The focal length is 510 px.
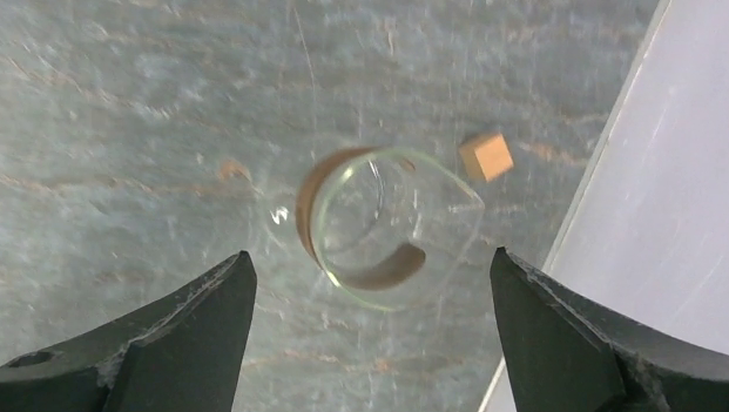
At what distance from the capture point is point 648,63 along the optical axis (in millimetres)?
422

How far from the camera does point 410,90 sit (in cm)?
35.8

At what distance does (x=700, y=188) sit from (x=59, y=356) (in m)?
0.411

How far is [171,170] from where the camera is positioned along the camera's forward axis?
316mm

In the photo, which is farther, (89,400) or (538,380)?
(538,380)

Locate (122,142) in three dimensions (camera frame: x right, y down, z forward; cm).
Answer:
(-14.4, -3.8, 30.5)

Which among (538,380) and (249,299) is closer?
(538,380)

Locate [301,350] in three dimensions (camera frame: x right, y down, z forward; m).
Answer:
(-0.044, 0.102, 0.359)

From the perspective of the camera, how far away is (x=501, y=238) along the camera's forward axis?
0.400 meters

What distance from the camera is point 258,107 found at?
0.327m

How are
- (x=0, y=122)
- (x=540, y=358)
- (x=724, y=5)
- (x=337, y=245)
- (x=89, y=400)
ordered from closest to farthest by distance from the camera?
(x=89, y=400)
(x=540, y=358)
(x=0, y=122)
(x=337, y=245)
(x=724, y=5)

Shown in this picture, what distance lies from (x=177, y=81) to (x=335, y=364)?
220mm

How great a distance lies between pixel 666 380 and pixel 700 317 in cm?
33.2

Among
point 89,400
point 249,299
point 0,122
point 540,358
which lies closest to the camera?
point 89,400

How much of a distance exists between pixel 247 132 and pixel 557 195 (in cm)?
25.1

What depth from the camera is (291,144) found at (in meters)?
0.337

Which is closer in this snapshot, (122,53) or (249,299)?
(249,299)

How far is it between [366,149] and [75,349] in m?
0.284

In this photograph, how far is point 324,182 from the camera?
34.6 centimetres

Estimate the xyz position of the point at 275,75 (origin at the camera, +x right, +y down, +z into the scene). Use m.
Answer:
(-0.057, -0.084, 0.327)

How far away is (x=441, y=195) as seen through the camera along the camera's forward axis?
378 millimetres

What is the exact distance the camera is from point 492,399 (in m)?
0.418

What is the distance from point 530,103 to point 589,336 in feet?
1.101
